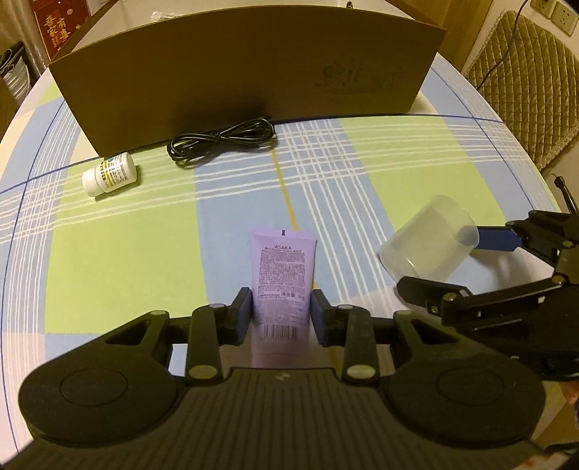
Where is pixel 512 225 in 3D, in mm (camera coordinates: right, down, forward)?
(168, -3, 143)

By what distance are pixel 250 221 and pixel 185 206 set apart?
0.053 metres

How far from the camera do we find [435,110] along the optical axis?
0.926 feet

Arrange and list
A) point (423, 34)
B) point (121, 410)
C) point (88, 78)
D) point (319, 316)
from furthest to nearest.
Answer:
point (423, 34)
point (88, 78)
point (319, 316)
point (121, 410)

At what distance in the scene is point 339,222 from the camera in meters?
0.200

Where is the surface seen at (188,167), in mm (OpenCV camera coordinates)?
(-81, -54, 218)

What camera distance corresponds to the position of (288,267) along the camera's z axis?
158 millimetres

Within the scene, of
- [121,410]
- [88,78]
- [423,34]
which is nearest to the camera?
[121,410]

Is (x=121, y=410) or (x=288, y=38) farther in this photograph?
(x=288, y=38)

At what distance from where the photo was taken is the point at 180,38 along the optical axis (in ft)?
0.463

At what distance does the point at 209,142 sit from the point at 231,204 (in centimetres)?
6.0

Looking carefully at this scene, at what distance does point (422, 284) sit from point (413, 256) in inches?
0.97

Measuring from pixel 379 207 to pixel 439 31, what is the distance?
182mm

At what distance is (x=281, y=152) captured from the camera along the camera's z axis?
0.230 meters

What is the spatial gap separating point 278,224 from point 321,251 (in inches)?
1.44

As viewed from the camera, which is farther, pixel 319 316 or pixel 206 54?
pixel 206 54

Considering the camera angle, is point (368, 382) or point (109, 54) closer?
point (368, 382)

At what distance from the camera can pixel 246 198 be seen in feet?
0.675

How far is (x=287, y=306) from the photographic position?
0.146 meters

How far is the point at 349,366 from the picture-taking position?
63mm

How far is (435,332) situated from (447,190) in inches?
7.73

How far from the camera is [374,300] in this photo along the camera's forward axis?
0.172 metres

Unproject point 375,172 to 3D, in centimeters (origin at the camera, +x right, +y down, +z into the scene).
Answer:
(8.1, -5.1, 22.5)
